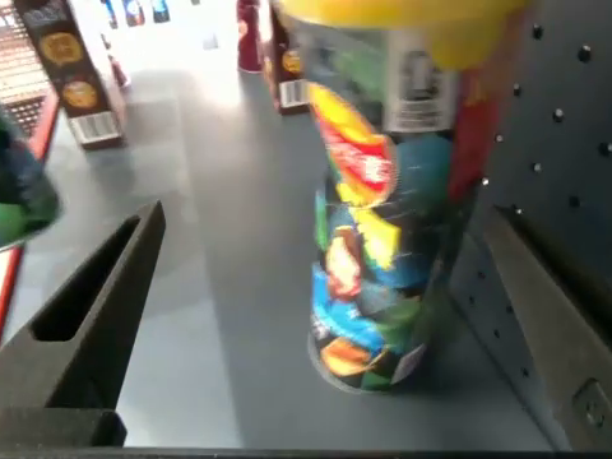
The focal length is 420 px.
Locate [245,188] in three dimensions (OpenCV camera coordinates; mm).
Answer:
(-58, -40, 397)

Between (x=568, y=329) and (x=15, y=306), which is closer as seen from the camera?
(x=568, y=329)

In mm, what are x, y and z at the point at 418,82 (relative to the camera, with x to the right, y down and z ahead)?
(30, -39, 112)

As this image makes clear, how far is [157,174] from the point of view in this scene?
0.414 meters

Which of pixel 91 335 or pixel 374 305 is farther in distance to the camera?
pixel 374 305

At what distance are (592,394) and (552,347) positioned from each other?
0.013m

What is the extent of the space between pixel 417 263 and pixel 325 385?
13.6cm

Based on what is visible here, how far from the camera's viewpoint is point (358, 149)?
0.438 ft

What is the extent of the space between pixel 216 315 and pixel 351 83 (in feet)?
0.731

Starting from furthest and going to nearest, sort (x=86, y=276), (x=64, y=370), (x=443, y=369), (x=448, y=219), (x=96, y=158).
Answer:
(x=96, y=158)
(x=443, y=369)
(x=448, y=219)
(x=86, y=276)
(x=64, y=370)

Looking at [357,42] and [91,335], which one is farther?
[357,42]

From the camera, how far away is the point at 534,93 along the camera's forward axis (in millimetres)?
180

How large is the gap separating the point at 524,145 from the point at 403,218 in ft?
0.293

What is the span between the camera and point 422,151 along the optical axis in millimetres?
127

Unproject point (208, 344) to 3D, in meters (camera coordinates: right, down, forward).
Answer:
(-0.066, 0.079, 0.282)

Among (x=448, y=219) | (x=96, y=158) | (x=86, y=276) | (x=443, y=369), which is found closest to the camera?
(x=86, y=276)

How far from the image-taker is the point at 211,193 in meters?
0.395

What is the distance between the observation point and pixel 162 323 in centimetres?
29.4

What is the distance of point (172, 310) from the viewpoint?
30.3 cm

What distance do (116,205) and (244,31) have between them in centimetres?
25.7

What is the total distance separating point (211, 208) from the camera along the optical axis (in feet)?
1.247

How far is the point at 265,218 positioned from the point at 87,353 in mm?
294

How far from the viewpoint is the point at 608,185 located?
0.160 m
